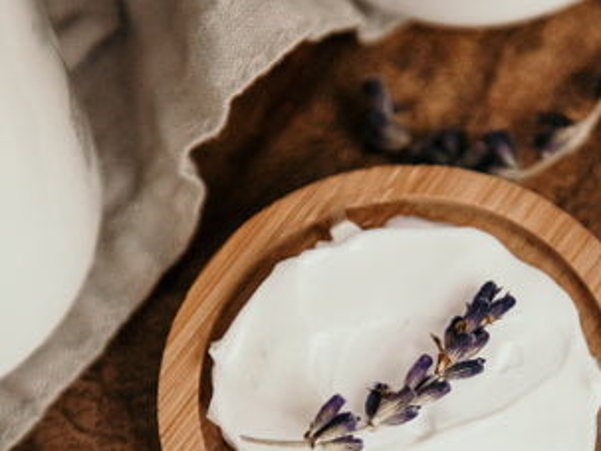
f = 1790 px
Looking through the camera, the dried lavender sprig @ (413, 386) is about 0.299 meters away.
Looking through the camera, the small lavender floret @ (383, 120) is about 0.341 meters away.
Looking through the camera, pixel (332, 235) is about 0.320 meters away.
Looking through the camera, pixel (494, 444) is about 0.301 meters away.
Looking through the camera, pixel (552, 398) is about 0.305 meters away.
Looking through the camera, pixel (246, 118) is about 0.342 meters away.
